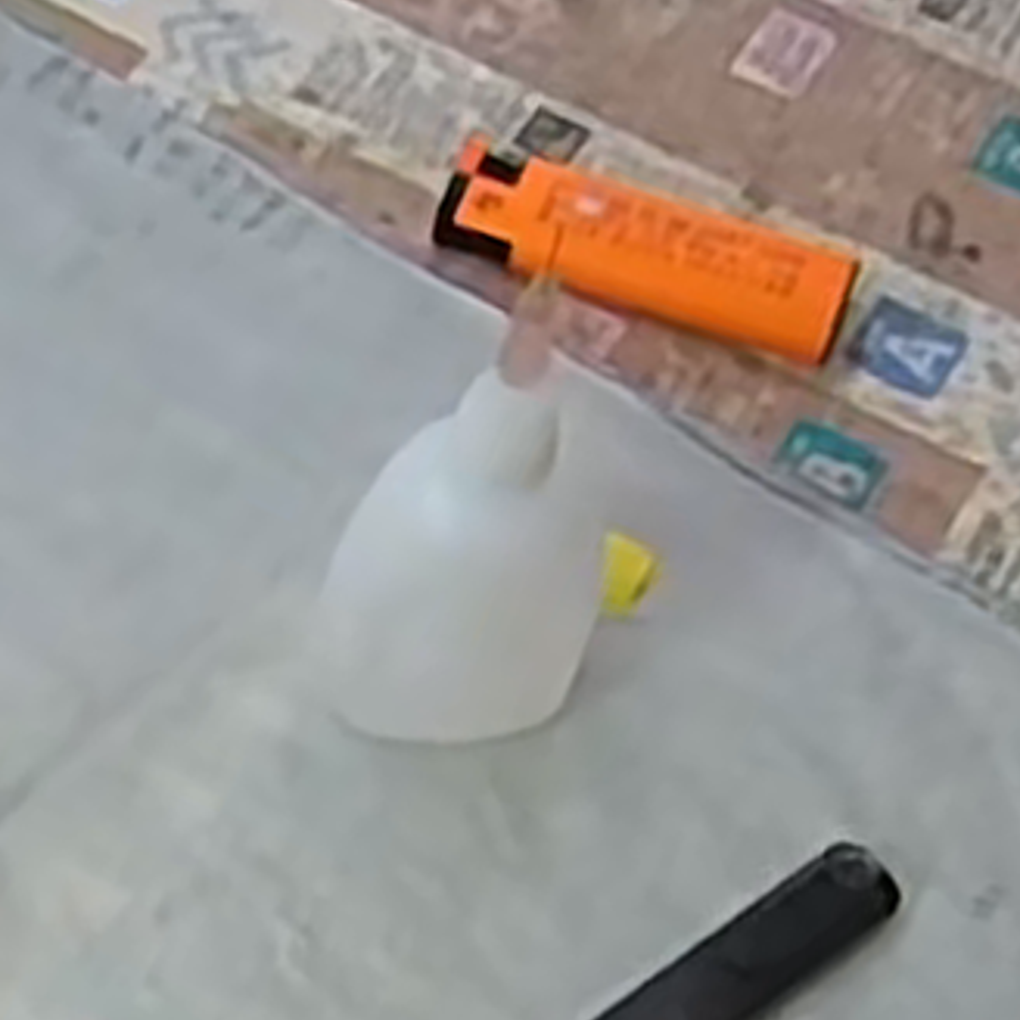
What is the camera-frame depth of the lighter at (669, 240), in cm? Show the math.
Opposite edges: (443, 190), (847, 315)
Actual span across the line of sight: about 8.3 cm
Span in the image = sqrt((847 - 443)^2 + (315 - 190)^2) = 423 px
Focal length: about 2220 px
Depth = focal length * actual span / span in the image = 2220 * 8.3 / 423 = 43.6 cm
